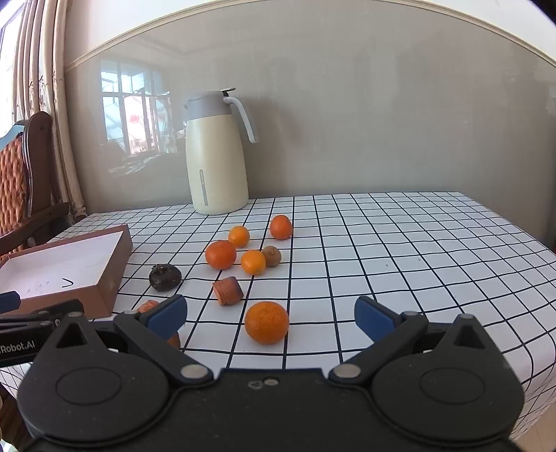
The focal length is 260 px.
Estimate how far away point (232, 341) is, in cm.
22.3
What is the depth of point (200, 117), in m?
0.481
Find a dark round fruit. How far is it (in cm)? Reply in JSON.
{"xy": [165, 276], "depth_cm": 29.8}
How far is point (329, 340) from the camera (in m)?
0.212
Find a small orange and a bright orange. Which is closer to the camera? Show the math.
Small orange: at (221, 255), depth ≈ 32.9 cm
Bright orange: at (267, 321), depth ≈ 20.5 cm
Comparison: 20.5 < 32.9
Closer to the camera: bright orange
